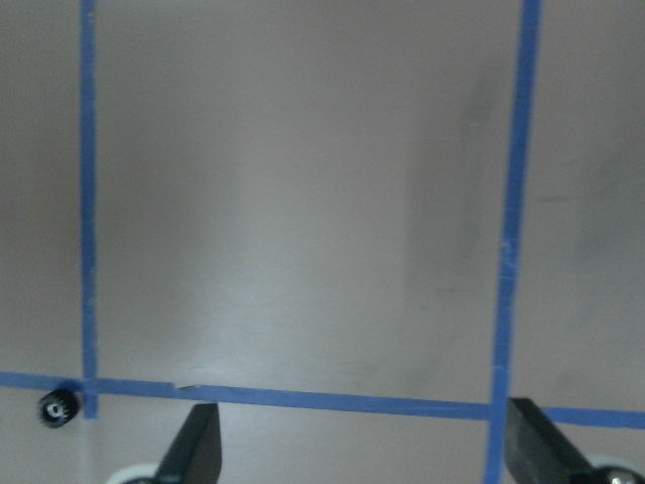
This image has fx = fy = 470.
Right or left: which way to slide the gripper toward the small black toothed bearing gear located at column 58, row 405?
left
Is the small black toothed bearing gear located at column 58, row 405 beyond where the jaws end up after a 290 mm advance along their pointing direction? (yes/no)
no
